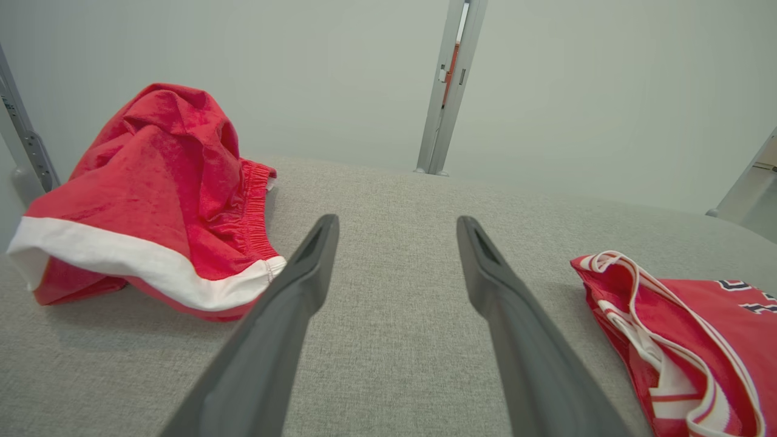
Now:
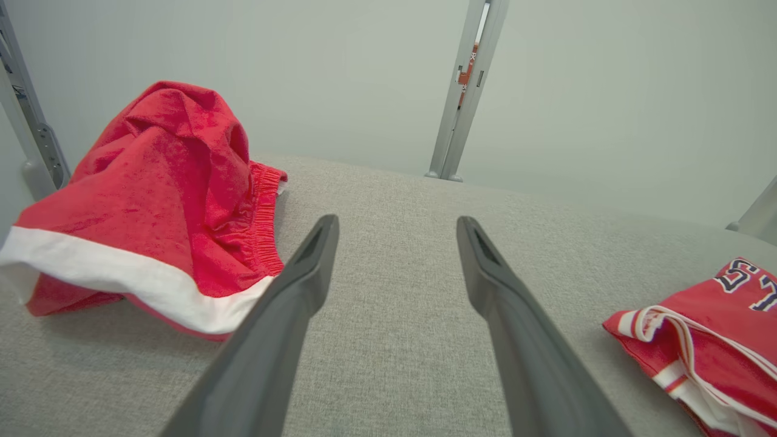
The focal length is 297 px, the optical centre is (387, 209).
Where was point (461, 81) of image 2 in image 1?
[445, 80]
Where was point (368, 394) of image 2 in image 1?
[355, 363]
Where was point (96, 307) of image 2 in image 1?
[99, 296]
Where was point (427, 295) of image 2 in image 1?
[409, 276]
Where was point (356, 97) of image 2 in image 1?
[342, 97]
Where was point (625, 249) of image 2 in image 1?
[598, 232]
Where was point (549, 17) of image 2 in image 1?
[526, 16]
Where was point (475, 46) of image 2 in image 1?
[456, 45]
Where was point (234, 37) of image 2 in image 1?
[221, 41]
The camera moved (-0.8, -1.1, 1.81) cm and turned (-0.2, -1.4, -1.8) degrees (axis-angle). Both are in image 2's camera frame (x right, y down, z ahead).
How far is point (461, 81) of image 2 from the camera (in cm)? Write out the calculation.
Match in image 1: (445, 80)
Lens distortion: small
Corrected for the turn = (445, 80) rotated by (0.2, 1.4, 1.8) degrees = (457, 80)
Shift in x = 457 − 461 = -4 px, too small to triangulate
Depth ≈ 66.5 cm
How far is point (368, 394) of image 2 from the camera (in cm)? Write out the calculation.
Match in image 1: (355, 363)
Lens distortion: small
Corrected for the turn = (355, 363) rotated by (0.2, 1.4, 1.8) degrees = (358, 360)
Shift in y = 360 − 394 = -34 px
Pixels from centre = 360 − 209 = 151 px
Depth = (focal length × move down − pixels from centre × move ahead) ÷ shift = (297 × (-1.1) − 151 × 1.81) ÷ (-34) = (-326.7 − 273.31) ÷ (-34) = -600.01 ÷ (-34) = 17.6 cm
